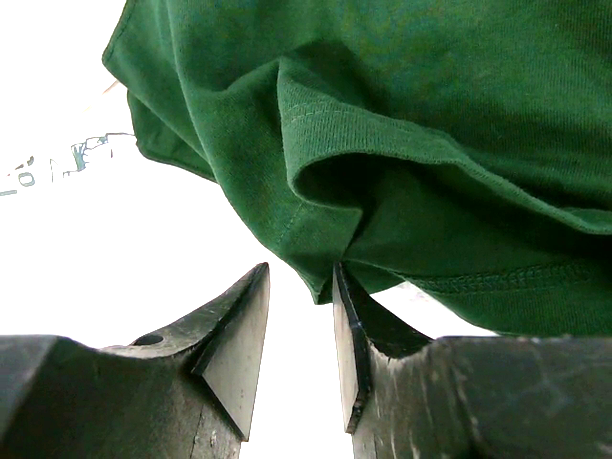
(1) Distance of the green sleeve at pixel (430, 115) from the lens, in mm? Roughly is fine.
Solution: 140 millimeters
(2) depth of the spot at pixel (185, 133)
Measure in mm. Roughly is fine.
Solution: 174 millimeters
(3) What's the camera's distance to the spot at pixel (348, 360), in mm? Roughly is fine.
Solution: 90 millimeters
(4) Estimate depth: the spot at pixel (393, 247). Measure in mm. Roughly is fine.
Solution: 138 millimeters
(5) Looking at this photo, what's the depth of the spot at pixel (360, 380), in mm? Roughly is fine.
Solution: 69 millimeters
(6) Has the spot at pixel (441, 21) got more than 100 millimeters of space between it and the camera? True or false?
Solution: True
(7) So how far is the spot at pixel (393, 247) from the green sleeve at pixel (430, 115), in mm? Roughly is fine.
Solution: 51 millimeters
